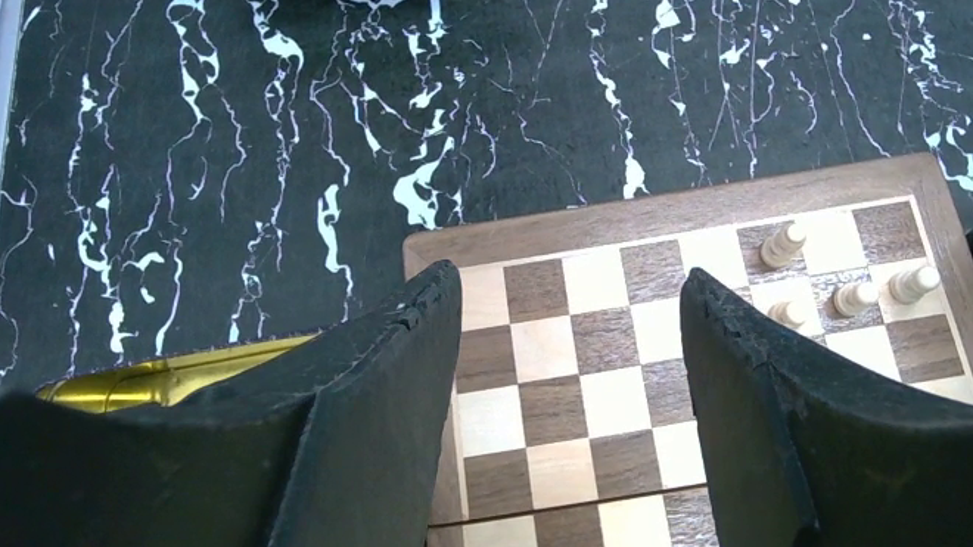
[request] Report fingertip-to-board at (569, 437) range. In centimetres, please. No need to be exact.
[reply] 18
